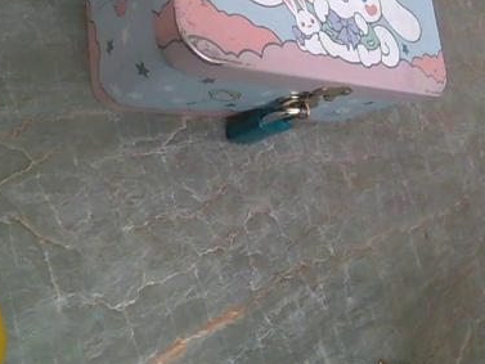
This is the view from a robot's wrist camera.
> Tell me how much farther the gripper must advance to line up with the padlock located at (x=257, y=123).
15.6cm
